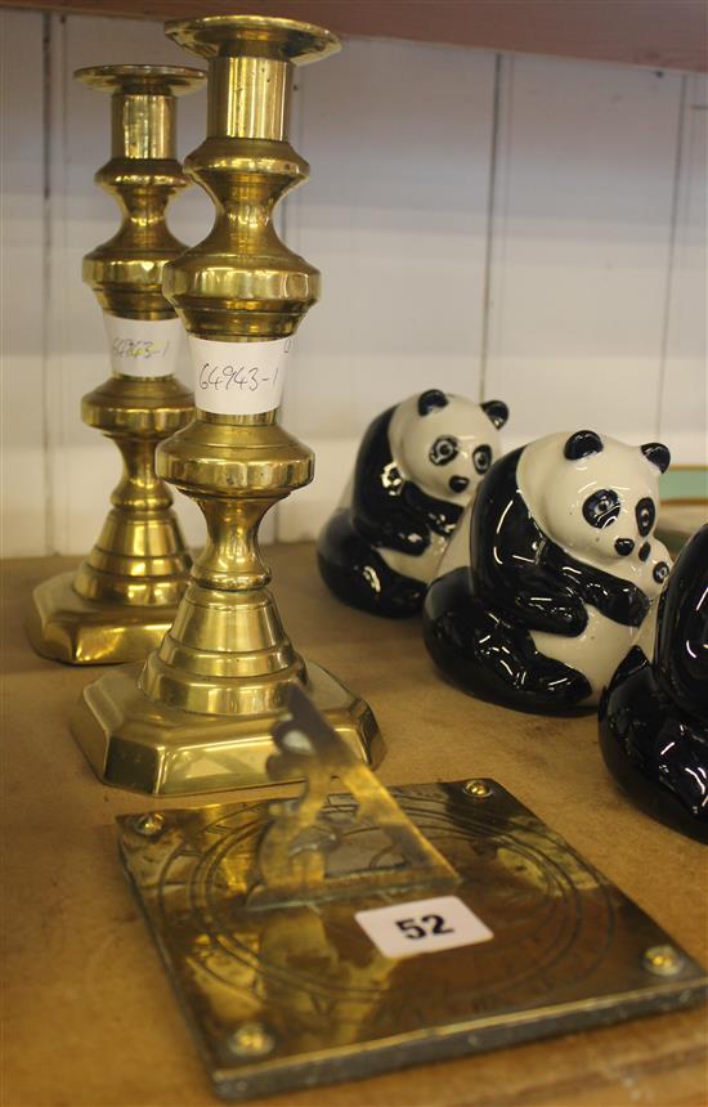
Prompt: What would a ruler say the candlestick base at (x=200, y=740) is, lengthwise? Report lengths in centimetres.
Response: About 10.1 cm

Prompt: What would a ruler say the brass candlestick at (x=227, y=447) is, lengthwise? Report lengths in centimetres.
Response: About 25.8 cm

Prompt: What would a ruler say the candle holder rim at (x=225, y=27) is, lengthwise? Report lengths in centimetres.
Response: About 5.7 cm

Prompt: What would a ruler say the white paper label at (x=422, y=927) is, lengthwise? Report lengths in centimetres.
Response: About 3.6 cm

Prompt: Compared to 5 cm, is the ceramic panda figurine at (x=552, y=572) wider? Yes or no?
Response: Yes

